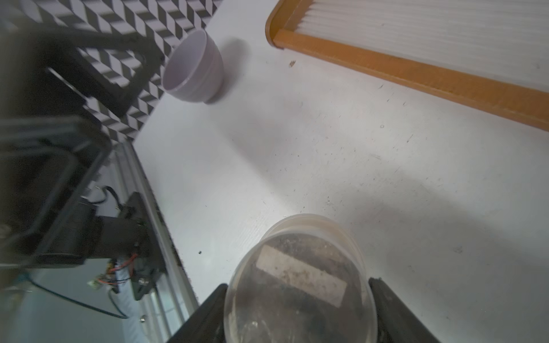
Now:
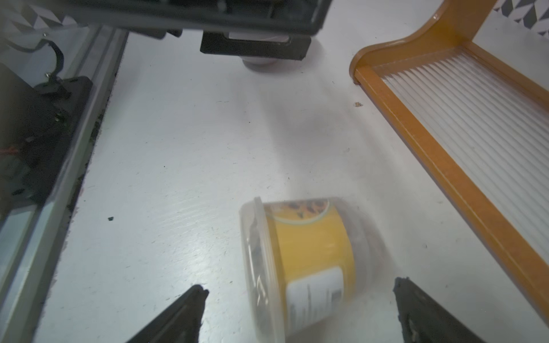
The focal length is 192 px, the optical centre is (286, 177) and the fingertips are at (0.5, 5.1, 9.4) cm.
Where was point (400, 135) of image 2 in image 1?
[331, 62]
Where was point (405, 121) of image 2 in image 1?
[324, 50]
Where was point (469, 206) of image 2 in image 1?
[391, 75]
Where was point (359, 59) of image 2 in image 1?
[269, 30]
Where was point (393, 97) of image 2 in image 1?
[308, 38]
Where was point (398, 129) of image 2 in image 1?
[325, 59]
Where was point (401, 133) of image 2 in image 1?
[329, 61]
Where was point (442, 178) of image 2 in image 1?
[367, 70]
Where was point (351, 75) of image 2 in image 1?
[274, 46]
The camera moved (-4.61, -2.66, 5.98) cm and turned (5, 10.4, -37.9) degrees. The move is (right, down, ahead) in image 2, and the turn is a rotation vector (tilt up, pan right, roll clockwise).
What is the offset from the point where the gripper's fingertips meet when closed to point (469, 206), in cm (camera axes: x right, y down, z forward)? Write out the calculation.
Same point in image 1: (391, 75)
Lens distortion: small
With the camera's turn undone = (391, 75) rotated by (-5, -10.4, 37.9) degrees = (379, 167)
Parallax in x = 379 - 469 = -90 px
Pixels from centre = 379 - 286 = 93 px
Depth = (focal length * move right - pixels from centre * move ahead) / parallax = (192 * (-4.61) - 93 * 5.98) / (-90) = (-885.12 - 556.14) / (-90) = -1441.26 / (-90) = 16.0 cm
Right of the camera ≈ 15.3 cm
Down from the camera ≈ 2.2 cm
Offset = (right, down, depth) - fingertips = (15.3, 2.2, 16.0) - (0.5, 5.1, 9.4) = (14.8, -2.9, 6.6) cm
Between the fingers? no
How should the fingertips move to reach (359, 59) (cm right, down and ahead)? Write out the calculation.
Same point in image 1: (269, 30)
Lens distortion: small, but non-square pixels can throw off triangulation
Depth ≈ 25.3 cm
Right of the camera ≈ 9.6 cm
Down from the camera ≈ -14.7 cm
Offset = (right, down, depth) - fingertips = (9.6, -14.7, 25.3) - (0.5, 5.1, 9.4) = (9.1, -19.8, 15.9) cm
Between the fingers? no
